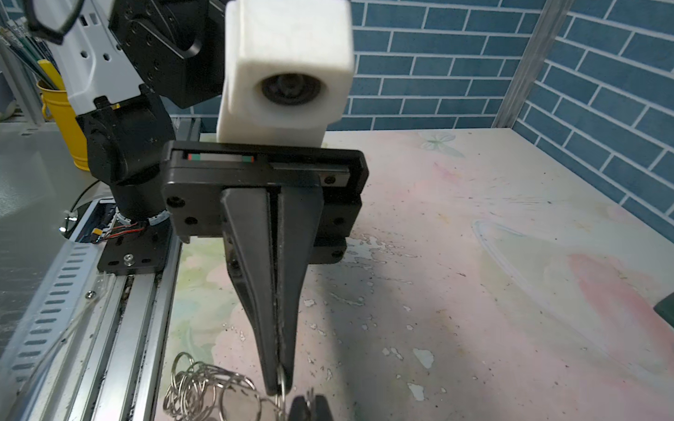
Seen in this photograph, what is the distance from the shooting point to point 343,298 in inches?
13.88

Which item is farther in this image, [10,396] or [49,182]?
[49,182]

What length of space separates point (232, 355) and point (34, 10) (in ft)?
1.068

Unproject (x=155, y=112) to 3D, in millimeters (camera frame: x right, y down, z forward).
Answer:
(-199, -99, 331)

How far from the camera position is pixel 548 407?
29.4 cm

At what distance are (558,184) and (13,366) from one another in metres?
0.800

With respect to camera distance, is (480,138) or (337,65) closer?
(337,65)

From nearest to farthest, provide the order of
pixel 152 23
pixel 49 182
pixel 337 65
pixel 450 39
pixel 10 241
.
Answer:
pixel 337 65
pixel 152 23
pixel 10 241
pixel 49 182
pixel 450 39

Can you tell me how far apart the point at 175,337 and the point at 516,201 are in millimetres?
542

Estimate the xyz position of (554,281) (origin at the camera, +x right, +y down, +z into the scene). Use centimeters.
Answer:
(27.2, 8.6, 42.2)

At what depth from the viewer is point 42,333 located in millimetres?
266

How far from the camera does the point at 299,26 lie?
0.088 metres

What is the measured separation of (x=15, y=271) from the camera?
0.312m

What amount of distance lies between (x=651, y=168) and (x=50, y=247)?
0.900 m

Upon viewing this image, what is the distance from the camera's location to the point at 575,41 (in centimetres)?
69.9

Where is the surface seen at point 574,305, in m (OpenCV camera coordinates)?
(0.278, 0.107, 0.395)

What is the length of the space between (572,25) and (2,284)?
1.009m

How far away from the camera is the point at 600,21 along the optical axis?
655 mm

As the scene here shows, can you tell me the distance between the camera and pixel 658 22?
1.879 feet

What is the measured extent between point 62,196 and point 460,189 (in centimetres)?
62.0

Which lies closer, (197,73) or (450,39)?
(197,73)

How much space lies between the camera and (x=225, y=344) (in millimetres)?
289

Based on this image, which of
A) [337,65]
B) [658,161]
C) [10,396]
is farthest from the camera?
[658,161]
